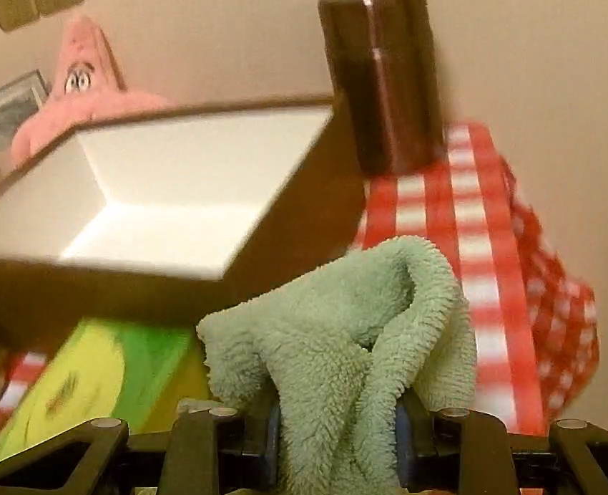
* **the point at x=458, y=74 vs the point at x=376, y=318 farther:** The point at x=458, y=74.
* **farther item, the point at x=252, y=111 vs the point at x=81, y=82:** The point at x=81, y=82.
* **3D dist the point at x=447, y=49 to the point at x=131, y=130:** 377 mm.
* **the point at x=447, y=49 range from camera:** 594 mm.
